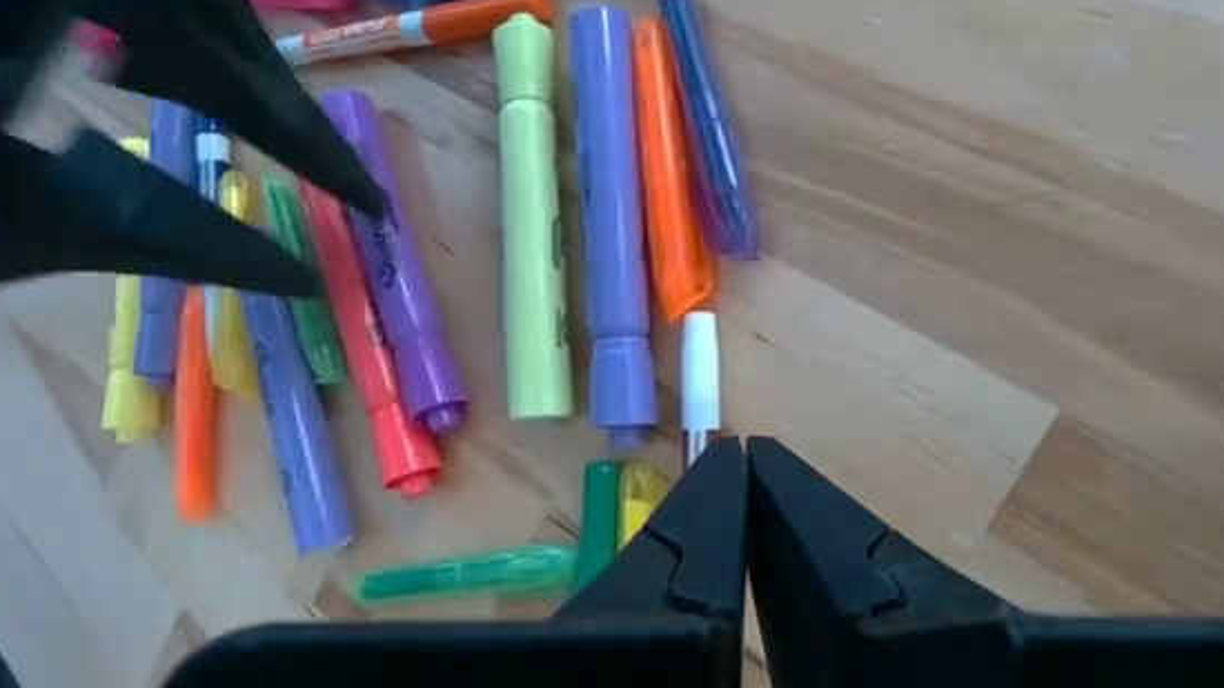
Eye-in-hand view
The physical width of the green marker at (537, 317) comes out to 1.6 centimeters.
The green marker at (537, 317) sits 20.0 centimeters from the camera.
